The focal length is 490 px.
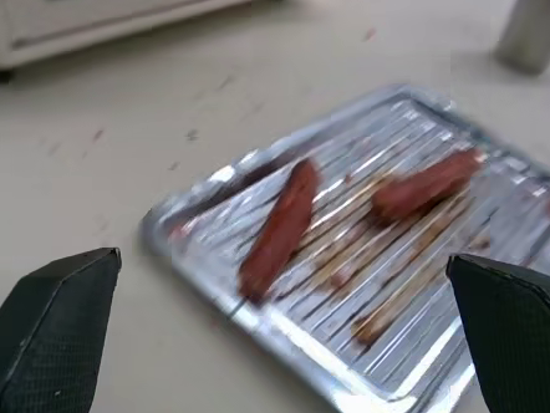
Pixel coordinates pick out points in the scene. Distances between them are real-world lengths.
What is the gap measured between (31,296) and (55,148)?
19.3 cm

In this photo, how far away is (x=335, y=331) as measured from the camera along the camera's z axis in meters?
0.18

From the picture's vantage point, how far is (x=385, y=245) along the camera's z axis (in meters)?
0.23

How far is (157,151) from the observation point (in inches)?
9.96

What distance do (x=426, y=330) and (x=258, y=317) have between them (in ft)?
0.21

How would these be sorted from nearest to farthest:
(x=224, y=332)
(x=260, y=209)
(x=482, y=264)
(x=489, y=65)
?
(x=482, y=264) → (x=224, y=332) → (x=260, y=209) → (x=489, y=65)

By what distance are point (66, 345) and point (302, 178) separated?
18.6 cm

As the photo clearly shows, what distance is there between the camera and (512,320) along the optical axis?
0.265 feet

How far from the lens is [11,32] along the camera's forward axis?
25.6 cm

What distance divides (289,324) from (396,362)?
0.04 meters

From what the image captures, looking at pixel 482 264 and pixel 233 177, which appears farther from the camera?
pixel 233 177

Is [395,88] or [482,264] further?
[395,88]

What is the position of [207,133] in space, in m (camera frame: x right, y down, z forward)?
(-0.038, -0.040, 0.274)

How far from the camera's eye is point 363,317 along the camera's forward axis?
18.9 centimetres

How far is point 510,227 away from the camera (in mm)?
254

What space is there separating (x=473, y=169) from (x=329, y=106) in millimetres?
95

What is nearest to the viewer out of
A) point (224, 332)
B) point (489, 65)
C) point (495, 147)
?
point (224, 332)

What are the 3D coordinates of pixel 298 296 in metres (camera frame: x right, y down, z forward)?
(0.008, 0.035, 0.191)

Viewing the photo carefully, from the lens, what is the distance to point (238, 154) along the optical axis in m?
0.26

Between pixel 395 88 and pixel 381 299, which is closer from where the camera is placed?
pixel 381 299

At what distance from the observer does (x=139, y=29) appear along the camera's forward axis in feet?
1.07

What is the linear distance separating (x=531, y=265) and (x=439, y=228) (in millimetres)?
44

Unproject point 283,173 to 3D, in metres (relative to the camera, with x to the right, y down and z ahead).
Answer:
(0.003, -0.017, 0.254)
